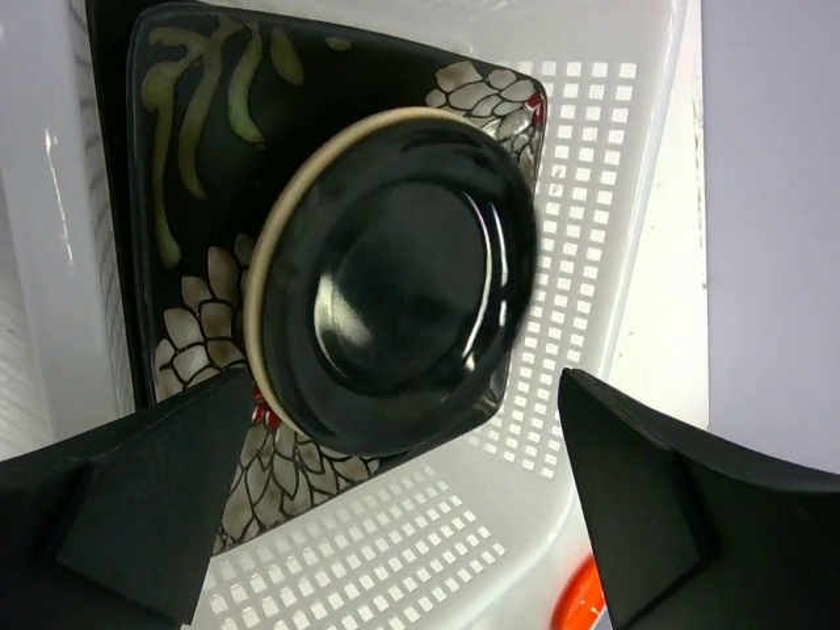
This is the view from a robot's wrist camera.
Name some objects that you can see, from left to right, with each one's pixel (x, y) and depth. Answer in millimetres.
black floral square plate: [226, 105]; 153 mm
black round plate: [398, 282]; 210 mm
white plastic basket: [429, 542]; 309 mm
orange plastic object: [583, 603]; 711 mm

